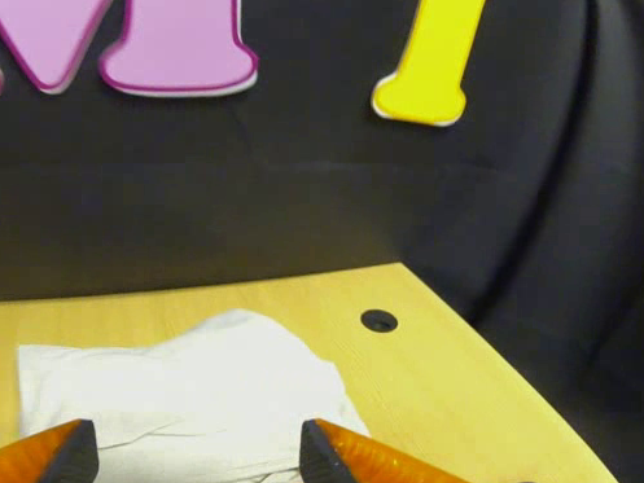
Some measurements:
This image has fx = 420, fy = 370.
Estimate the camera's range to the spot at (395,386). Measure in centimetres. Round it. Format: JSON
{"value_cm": 47}
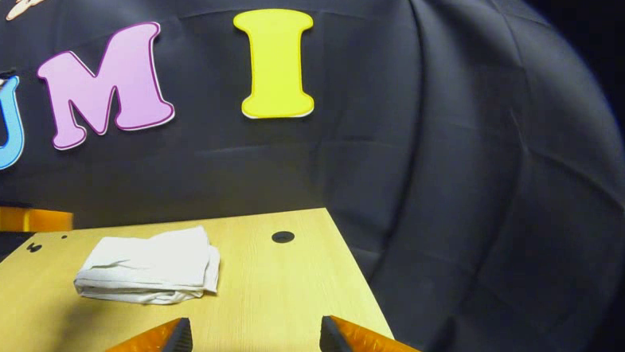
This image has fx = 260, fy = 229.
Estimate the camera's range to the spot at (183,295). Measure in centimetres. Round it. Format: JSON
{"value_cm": 36}
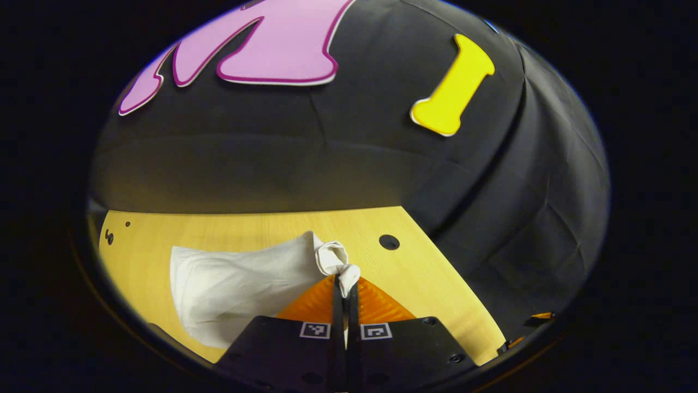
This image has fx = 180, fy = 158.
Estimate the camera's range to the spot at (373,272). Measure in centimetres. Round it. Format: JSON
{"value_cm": 32}
